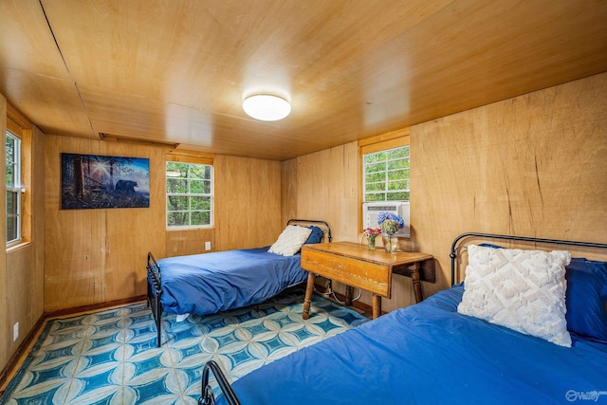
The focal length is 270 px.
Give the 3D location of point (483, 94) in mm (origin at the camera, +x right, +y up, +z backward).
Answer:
(1361, 819, -2027)

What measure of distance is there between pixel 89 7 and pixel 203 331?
2700mm

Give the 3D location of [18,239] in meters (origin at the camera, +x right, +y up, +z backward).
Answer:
(-2.75, -0.36, -2.58)

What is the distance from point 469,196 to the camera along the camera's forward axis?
236cm

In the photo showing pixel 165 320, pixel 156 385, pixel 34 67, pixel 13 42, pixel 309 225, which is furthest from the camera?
pixel 309 225

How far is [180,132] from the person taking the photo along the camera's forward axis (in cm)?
309

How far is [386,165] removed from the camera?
10.4 feet

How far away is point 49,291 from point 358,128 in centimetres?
405

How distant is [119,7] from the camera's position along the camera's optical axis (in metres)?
1.12

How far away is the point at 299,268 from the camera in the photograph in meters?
3.42

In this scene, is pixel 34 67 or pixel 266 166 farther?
pixel 266 166

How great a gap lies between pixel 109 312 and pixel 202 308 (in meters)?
1.53

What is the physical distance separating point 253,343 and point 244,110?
2131 mm

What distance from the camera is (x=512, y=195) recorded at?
2107mm

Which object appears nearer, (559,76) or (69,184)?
(559,76)

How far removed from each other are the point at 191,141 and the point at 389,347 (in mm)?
3284

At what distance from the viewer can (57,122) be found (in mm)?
2697

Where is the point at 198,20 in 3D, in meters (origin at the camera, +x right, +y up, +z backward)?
(-0.47, 0.82, -1.20)

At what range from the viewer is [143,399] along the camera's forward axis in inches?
70.7

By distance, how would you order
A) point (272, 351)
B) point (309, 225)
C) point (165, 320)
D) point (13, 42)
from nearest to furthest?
point (13, 42) → point (272, 351) → point (165, 320) → point (309, 225)

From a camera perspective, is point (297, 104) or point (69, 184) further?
point (69, 184)

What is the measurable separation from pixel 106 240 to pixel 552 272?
4.42m

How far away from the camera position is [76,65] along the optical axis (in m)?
1.58
